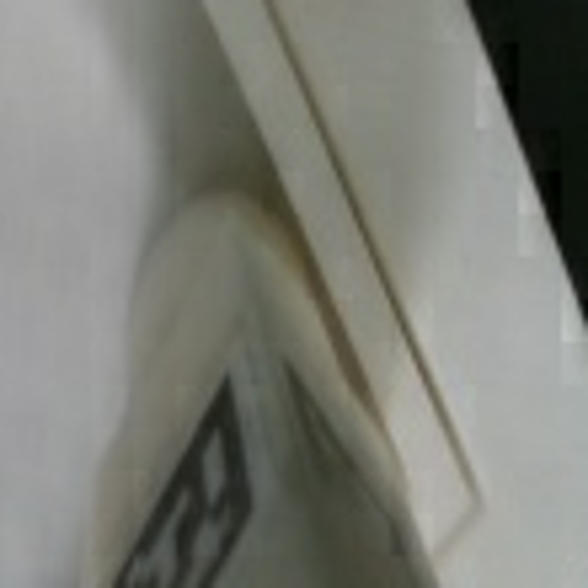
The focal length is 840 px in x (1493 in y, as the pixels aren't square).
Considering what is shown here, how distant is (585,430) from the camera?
0.435 ft

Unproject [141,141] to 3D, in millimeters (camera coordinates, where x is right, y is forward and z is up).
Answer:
(-25, 138, 14)

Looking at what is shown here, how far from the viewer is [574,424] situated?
0.433 ft

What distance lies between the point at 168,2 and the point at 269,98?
0.094ft

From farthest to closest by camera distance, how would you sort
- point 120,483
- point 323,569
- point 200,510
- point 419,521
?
1. point 419,521
2. point 120,483
3. point 200,510
4. point 323,569

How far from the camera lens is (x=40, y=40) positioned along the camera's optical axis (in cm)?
13.2

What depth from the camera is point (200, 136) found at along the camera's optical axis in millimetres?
140

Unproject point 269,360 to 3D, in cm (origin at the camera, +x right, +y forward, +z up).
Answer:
(-0.3, 9.2, -0.4)

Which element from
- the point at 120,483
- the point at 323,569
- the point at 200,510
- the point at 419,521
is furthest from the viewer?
the point at 419,521

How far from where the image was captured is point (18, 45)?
0.132m

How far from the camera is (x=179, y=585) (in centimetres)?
8.3

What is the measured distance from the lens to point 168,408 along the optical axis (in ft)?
0.351

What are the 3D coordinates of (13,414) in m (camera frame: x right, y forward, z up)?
(-0.048, 0.141, -0.012)

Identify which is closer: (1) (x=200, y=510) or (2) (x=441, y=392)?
(1) (x=200, y=510)

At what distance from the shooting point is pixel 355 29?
115mm

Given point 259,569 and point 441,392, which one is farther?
point 441,392

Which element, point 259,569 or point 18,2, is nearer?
point 259,569

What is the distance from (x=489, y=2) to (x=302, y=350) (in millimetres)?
67

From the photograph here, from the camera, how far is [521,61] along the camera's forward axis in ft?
0.488

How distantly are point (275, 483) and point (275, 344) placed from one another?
20 millimetres

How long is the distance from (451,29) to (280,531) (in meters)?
0.060

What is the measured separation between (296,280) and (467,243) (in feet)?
0.083

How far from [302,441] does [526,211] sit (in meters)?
0.056
